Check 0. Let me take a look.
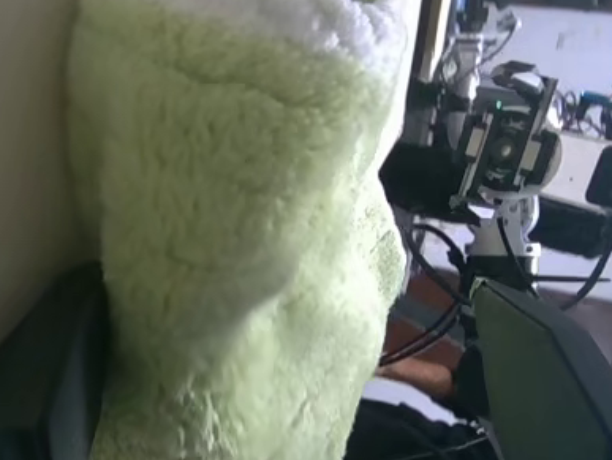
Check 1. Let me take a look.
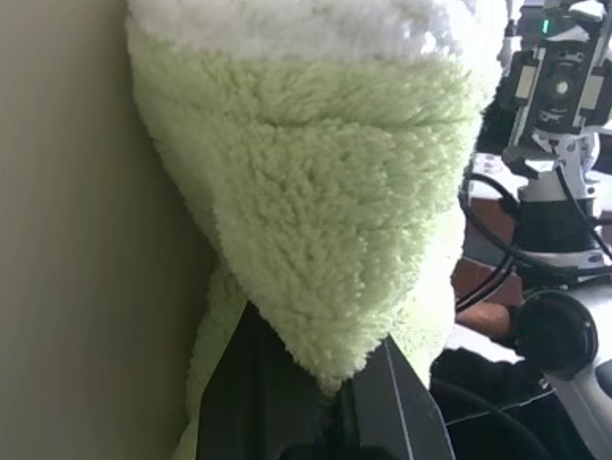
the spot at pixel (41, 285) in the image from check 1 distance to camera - 4 inches
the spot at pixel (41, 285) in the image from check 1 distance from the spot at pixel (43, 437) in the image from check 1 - 1 inch
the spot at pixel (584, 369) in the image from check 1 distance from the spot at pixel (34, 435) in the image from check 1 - 18 inches
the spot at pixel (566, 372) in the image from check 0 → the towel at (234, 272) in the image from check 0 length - 2 inches
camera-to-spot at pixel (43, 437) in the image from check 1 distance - 4 inches
